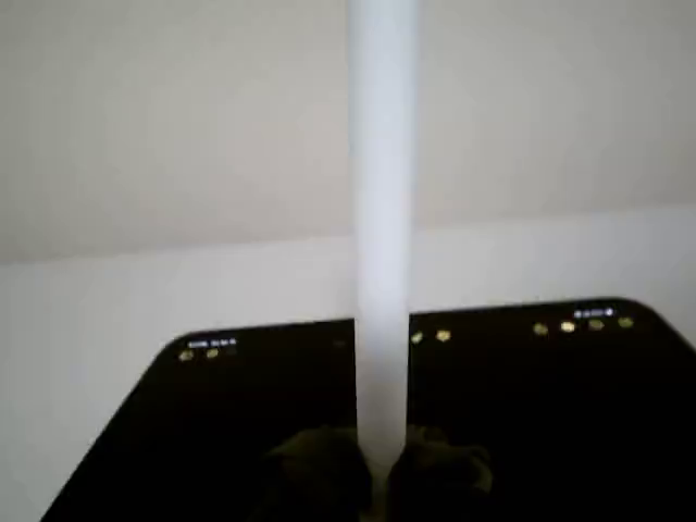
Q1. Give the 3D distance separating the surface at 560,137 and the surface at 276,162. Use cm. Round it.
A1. I'd say 19 centimetres.

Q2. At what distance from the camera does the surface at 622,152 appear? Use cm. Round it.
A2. I'd say 24 centimetres.

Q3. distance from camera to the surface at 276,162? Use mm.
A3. 274 millimetres.

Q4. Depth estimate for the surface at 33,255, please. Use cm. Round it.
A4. About 35 centimetres.

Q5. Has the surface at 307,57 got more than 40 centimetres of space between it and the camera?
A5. no

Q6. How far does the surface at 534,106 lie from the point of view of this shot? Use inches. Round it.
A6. Roughly 9 inches from the viewpoint.

